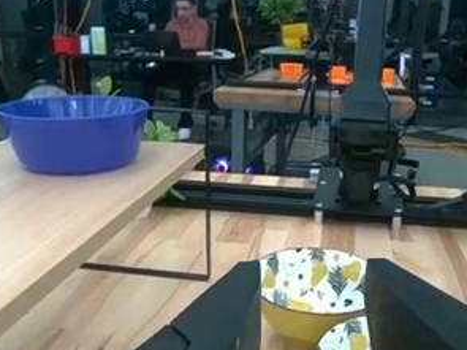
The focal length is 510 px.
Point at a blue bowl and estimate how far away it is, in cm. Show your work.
Location: (75, 135)
Edges: (7, 135), (141, 135)
Apparent span = 141 − 7 = 134 px
Actual span ≈ 10.0 cm
Distance = focal length × actual span ÷ apparent span = 510 × 10.0 ÷ 134 = 38.1 cm
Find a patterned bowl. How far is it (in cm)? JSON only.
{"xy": [311, 277], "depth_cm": 49.6}
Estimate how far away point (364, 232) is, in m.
0.700
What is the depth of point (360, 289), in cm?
47.9
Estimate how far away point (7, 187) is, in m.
0.363
